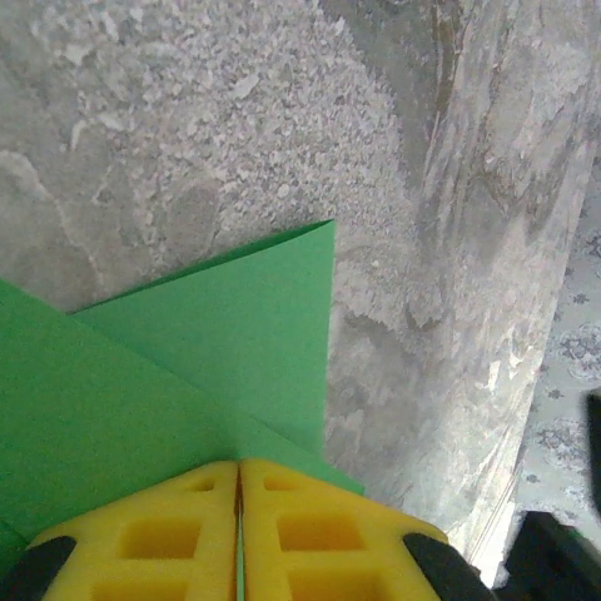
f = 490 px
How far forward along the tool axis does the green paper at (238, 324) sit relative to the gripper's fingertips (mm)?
Estimated 9 mm.
